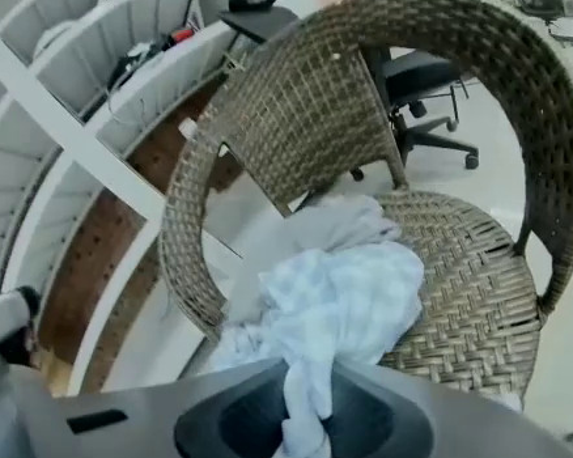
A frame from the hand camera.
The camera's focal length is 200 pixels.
Of the point at (136, 190) and the point at (457, 364), the one farther from the camera is the point at (136, 190).
When the point at (195, 223) and the point at (279, 89) are compared by camera distance, the farther is the point at (195, 223).
Seen from the camera, the point at (134, 202) lies further off than the point at (314, 122) by about 13 inches.
The camera is separated from the point at (437, 262) by 7 inches.
